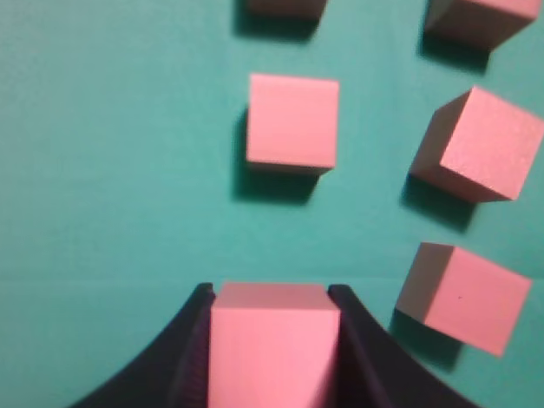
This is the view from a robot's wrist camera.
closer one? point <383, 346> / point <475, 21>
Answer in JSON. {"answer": "point <383, 346>"}
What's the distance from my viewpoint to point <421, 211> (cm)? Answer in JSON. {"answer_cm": 17.7}
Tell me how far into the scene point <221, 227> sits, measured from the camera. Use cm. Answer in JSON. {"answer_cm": 17.3}
